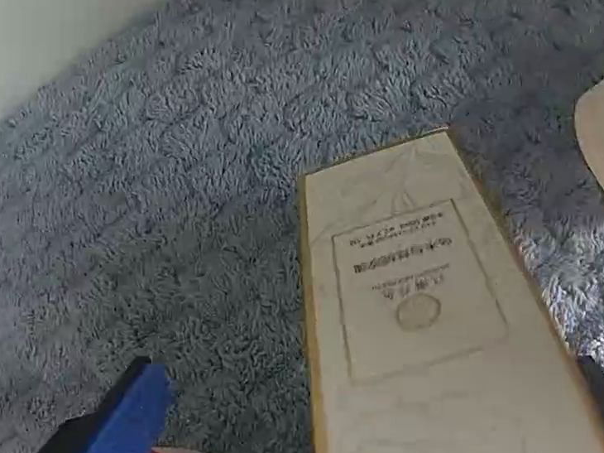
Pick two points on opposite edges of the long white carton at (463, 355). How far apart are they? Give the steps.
Physical size ≈ 4.7 cm
Edges: (312, 404), (555, 326)
Size in the image = √((555 - 312)² + (404 - 326)²) = 255 px
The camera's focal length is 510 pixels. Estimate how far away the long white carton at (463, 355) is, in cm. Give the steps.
Distance from the camera = focal length · physical size / size in the image = 510 · 4.7 / 255 = 9.4 cm
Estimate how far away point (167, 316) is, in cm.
17.6
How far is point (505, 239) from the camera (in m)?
0.110
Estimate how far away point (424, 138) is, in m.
0.150
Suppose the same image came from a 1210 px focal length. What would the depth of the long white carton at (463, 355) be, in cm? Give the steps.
Distance from the camera = focal length · physical size / size in the image = 1210 · 4.7 / 255 = 22.3 cm
